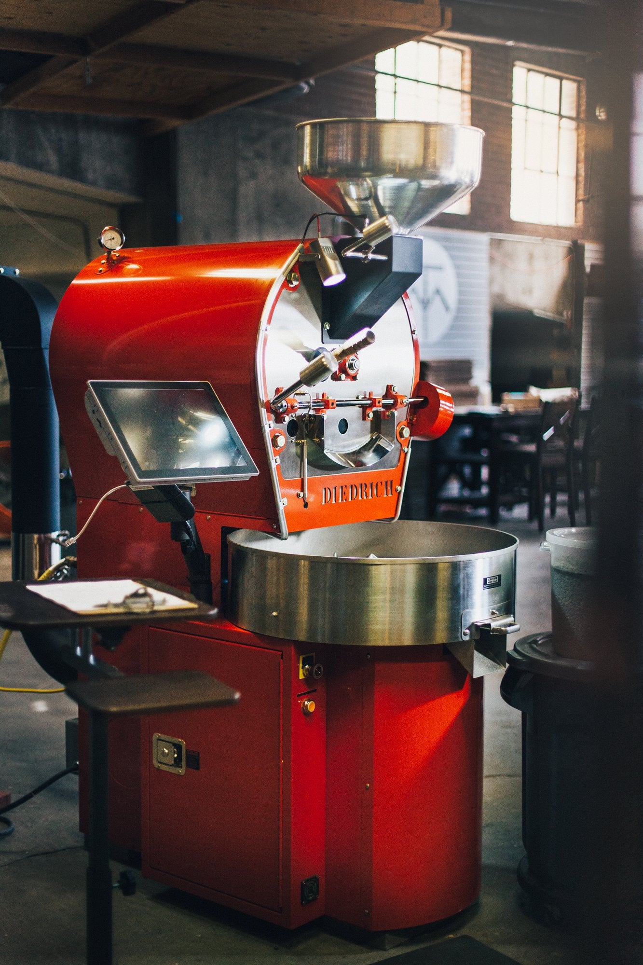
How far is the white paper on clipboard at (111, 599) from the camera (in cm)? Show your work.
Edges: (26, 585), (197, 605)
Physical size ≈ 30.2 cm
Size in pixels = sqrt((197 - 26)^2 + (605 - 585)^2) = 172 px
Focal length ≈ 1000 px
Distance from the camera = focal length * physical size / size in pixels = 1000 * 30.2 / 172 = 175.6 cm
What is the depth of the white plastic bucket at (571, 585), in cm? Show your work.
Edges: (568, 527), (568, 657)
Physical size ≈ 32.2 cm
Size in pixels = 657 - 527 = 130 px
Distance from the camera = focal length * physical size / size in pixels = 1000 * 32.2 / 130 = 247.7 cm
